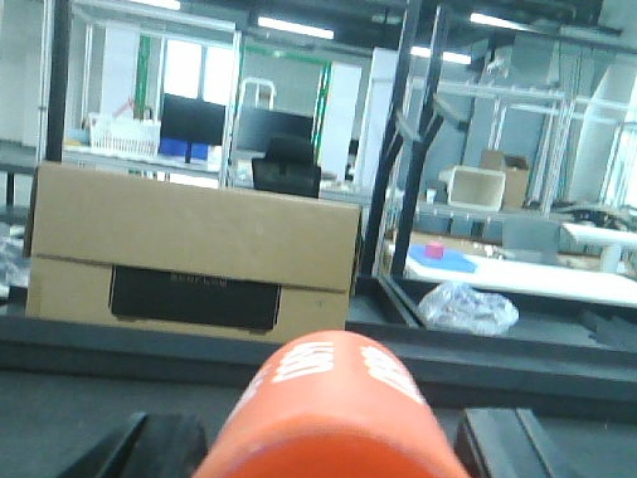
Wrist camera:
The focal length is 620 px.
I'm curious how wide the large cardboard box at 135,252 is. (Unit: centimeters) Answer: roughly 20.9 cm
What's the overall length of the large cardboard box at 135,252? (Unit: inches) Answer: Around 17.7 in, longest side.
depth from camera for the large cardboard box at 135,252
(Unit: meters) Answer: Looks like 0.872 m.
